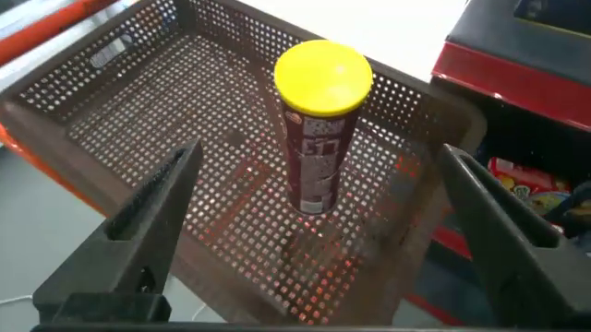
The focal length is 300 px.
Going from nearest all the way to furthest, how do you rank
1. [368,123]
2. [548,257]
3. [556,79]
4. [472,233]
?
[548,257]
[472,233]
[556,79]
[368,123]

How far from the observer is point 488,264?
9.1 centimetres

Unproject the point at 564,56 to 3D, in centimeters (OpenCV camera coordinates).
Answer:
(30.2, -12.7, 33.5)

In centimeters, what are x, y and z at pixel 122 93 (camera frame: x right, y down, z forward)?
(-27.0, -12.0, 46.9)

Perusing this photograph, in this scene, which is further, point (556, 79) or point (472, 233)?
point (556, 79)

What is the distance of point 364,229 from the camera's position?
385 millimetres

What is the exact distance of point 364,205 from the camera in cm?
39.9

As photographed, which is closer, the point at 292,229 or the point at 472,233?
the point at 472,233

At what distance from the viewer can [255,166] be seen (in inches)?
16.74

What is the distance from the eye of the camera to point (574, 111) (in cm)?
32.6

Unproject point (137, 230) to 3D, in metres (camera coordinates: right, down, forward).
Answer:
(-0.044, 0.017, 0.085)

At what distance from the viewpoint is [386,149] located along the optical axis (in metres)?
0.434

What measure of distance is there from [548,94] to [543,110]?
0.058ft

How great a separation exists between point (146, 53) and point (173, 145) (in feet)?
0.594

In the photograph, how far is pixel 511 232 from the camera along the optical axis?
0.081m

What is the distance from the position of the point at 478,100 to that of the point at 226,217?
0.349m

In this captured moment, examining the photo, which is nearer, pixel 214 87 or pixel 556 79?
pixel 556 79

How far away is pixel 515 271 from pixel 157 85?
513 mm

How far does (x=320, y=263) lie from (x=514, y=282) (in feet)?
0.991

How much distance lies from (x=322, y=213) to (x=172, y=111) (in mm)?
276

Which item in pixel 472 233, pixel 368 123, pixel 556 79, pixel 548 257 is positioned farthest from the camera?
pixel 368 123

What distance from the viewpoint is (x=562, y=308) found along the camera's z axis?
0.064 metres

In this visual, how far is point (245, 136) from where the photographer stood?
44.4 cm
